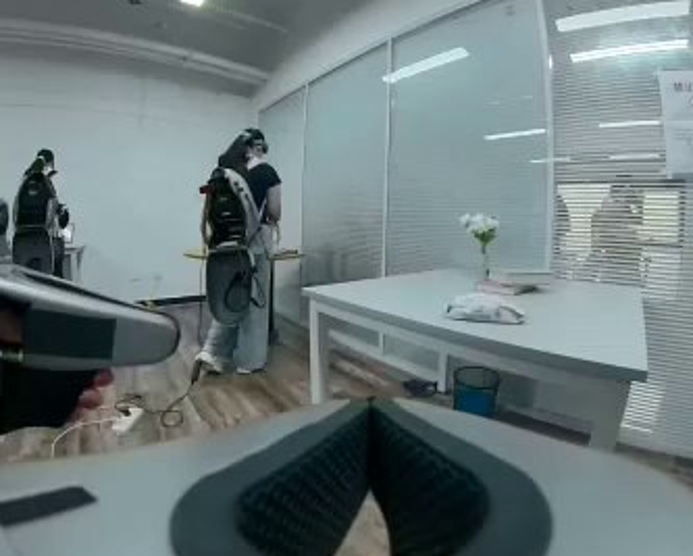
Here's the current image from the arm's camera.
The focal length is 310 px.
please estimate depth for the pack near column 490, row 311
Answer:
0.73m
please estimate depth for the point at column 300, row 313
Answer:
3.14m
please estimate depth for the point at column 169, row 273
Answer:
3.52m
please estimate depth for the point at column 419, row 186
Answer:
1.95m
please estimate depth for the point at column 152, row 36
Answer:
2.68m
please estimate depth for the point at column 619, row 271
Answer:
1.13m
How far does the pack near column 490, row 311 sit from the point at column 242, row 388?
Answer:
1.66m
